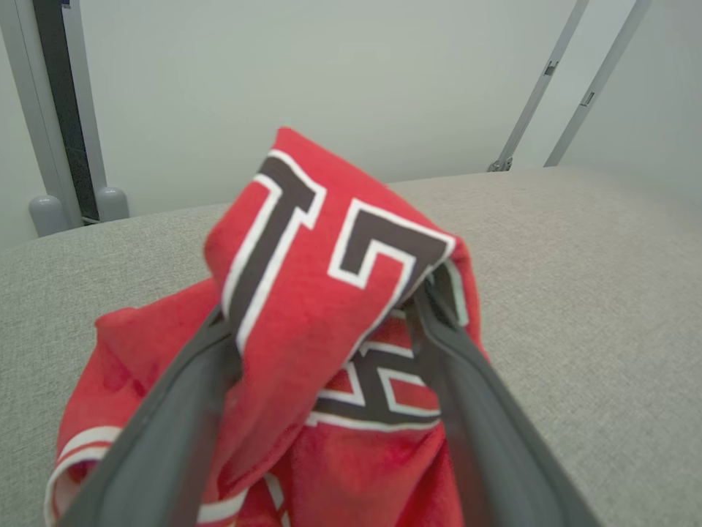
Q1. How far is it from the seat at x=600, y=307 over to point x=515, y=143? Use a full sentence.
A1. The direct distance between the seat at x=600, y=307 and point x=515, y=143 works out to 89.5 cm.

Q2. between the seat at x=600, y=307 and point x=515, y=143 which is further from camera
Use a full sentence.
A2. For the seat at x=600, y=307 versus point x=515, y=143, the deeper object is point x=515, y=143.

Q3. For this image, determine the depth of point x=3, y=88. Use a full sentence.
A3. Point x=3, y=88 is at a depth of 35.4 cm.

Q4. Depth estimate for point x=207, y=186, please. Use a full sentence.
A4. In camera coordinates, point x=207, y=186 has a depth of 58.3 cm.

Q5. Length of the straight line joining point x=648, y=161 and point x=551, y=137? Tell me briefly.
A5. Straight-line distance, point x=648, y=161 to point x=551, y=137: 25.4 cm.

Q6. which one is more distant point x=648, y=161 or point x=77, y=269
Use a full sentence.
A6. In terms of distance to the camera, between point x=648, y=161 and point x=77, y=269 the larger belongs to point x=648, y=161.

Q7. nearer the camera? point x=587, y=174 or point x=551, y=137
Use a full sentence.
A7. In the depth comparison of point x=587, y=174 and point x=551, y=137, the closer one is point x=587, y=174.

Q8. Find the real distance, not the image one, between point x=3, y=88 and point x=587, y=174. Use a full sentence.
A8. Point x=587, y=174 lies at a distance from point x=3, y=88 of about 86.5 cm.

